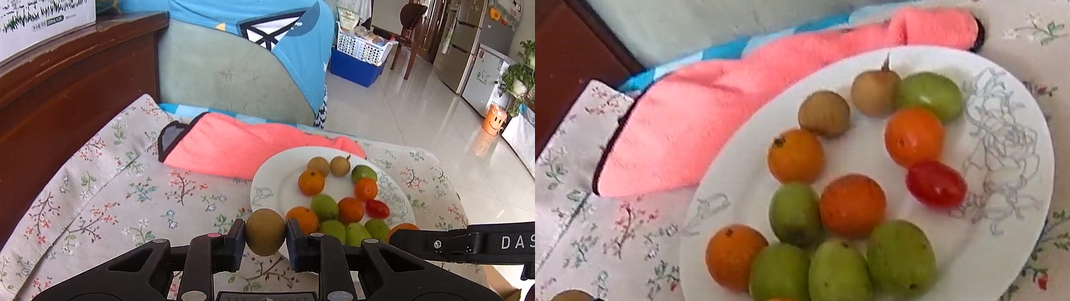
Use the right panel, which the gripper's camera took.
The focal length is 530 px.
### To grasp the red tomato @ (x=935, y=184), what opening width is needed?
0.020 metres.

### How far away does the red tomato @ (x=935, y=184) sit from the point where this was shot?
0.225 metres.

